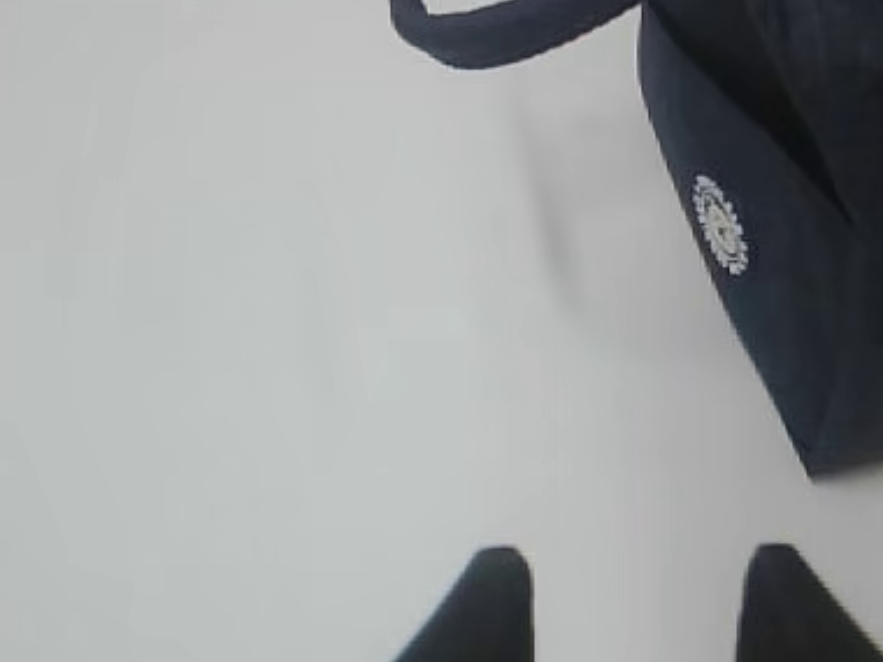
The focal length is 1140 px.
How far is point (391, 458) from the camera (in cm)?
42.7
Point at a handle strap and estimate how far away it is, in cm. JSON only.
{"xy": [514, 29], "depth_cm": 30.6}
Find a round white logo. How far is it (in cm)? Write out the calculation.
Location: (716, 214)
Opposite edges: (702, 177), (739, 273)
Size in pixels = sqrt((739 - 702)^2 + (273 - 177)^2) = 103 px
True size ≈ 3.4 cm
Depth = focal length * true size / size in pixels = 1140 * 3.4 / 103 = 37.6 cm
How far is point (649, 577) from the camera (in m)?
0.379
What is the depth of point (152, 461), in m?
0.449
